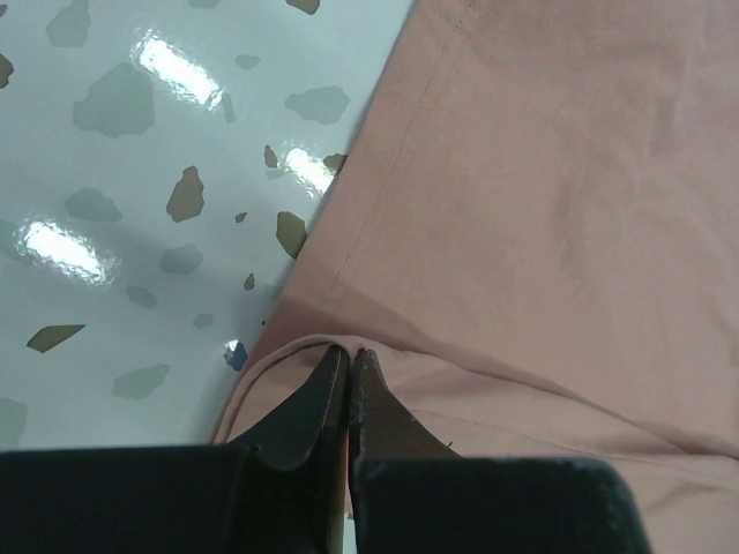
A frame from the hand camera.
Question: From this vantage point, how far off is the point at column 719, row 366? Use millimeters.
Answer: Around 311 millimeters.

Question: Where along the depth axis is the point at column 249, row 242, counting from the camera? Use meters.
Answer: The depth is 0.177 meters.

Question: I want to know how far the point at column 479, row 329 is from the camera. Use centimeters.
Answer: Its depth is about 22.5 centimeters.

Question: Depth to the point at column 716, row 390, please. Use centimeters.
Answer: Depth: 31.6 centimeters.

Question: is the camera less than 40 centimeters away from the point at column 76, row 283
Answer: yes

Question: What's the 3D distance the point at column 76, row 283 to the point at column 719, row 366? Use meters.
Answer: Close to 0.384 meters.

